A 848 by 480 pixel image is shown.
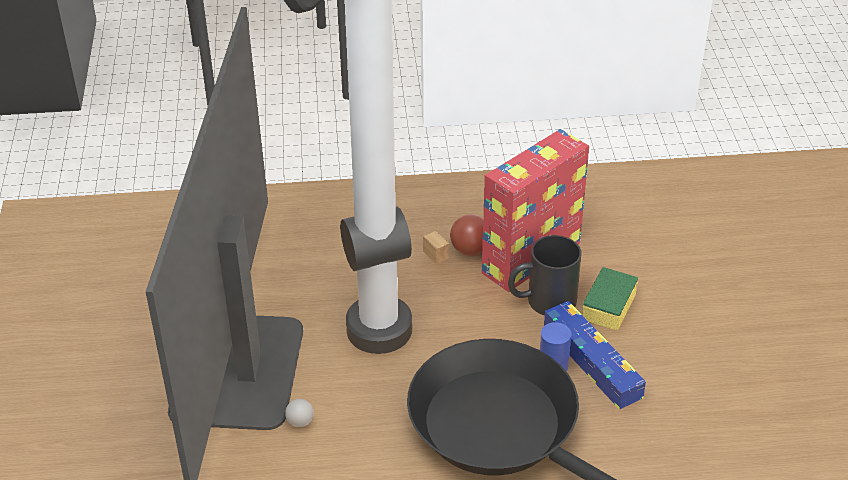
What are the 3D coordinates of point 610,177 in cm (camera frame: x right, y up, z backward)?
(32.2, 10.8, -228.2)

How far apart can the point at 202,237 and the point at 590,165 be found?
870 mm

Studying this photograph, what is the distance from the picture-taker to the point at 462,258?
212.9cm

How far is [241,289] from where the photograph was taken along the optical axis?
5.892 ft

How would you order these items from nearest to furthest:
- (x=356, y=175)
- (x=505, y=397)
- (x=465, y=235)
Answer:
(x=356, y=175) < (x=505, y=397) < (x=465, y=235)

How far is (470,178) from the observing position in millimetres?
2282

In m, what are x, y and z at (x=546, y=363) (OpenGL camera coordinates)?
(0.177, -0.178, -1.906)

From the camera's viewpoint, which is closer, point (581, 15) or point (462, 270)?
point (462, 270)

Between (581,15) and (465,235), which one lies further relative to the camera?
(581,15)

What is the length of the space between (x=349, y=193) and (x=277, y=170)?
128.4 centimetres

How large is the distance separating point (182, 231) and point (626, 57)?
2208mm

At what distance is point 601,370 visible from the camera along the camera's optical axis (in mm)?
1895

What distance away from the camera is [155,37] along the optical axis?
3992mm

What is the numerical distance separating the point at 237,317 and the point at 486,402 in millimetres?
375

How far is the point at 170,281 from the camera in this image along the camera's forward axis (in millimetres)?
1512

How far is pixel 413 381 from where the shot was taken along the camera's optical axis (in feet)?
6.137

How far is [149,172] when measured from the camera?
3504 millimetres
